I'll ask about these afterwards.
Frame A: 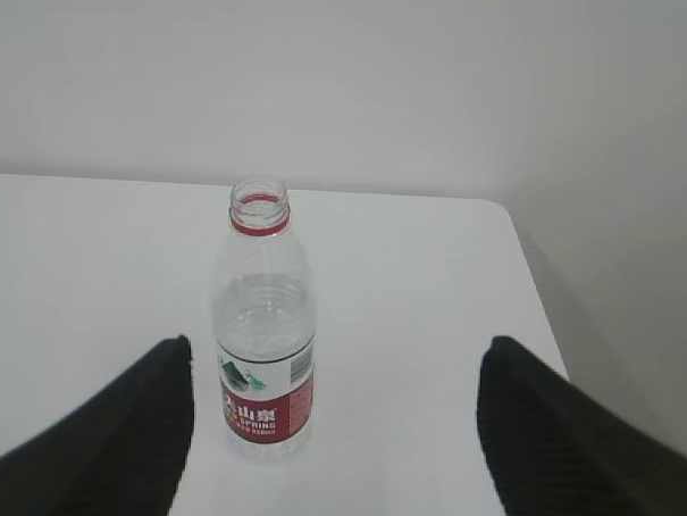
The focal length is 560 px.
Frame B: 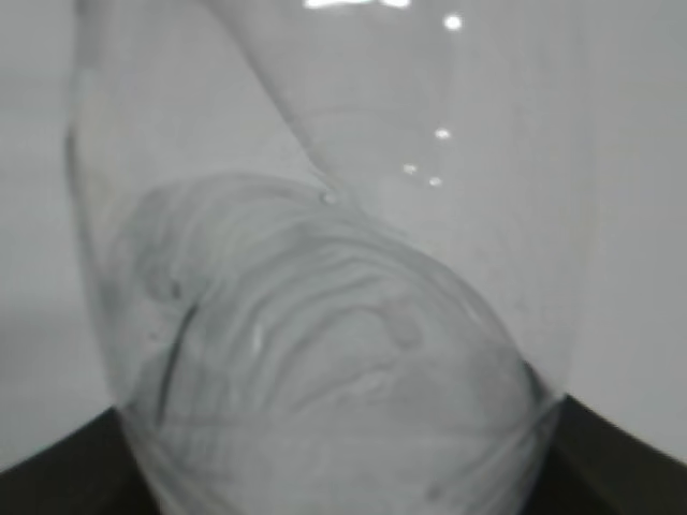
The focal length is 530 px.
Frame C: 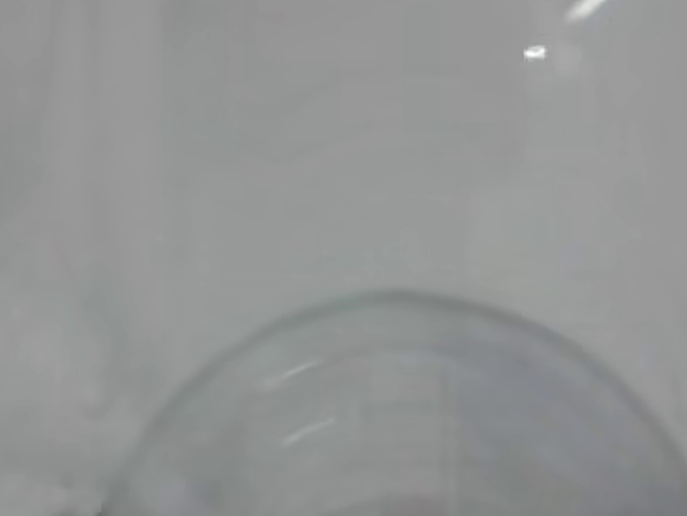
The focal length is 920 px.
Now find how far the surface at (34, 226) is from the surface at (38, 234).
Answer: About 0.003 metres.
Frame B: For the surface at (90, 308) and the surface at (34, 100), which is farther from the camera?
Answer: The surface at (34, 100).
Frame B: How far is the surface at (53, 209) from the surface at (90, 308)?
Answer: About 0.102 metres.
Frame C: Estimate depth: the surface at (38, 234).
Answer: About 0.347 metres.
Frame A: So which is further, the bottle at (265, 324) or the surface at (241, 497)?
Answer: The surface at (241, 497).
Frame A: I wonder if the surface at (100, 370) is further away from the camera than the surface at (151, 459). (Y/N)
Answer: Y.
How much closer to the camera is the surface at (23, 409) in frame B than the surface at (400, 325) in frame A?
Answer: 0.234 metres.
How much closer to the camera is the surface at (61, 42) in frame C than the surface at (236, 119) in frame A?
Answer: 0.287 metres.
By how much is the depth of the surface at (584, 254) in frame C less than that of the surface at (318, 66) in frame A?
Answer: 0.250 metres.
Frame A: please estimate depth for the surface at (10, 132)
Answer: About 0.636 metres.
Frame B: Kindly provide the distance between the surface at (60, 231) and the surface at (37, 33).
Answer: About 0.209 metres.
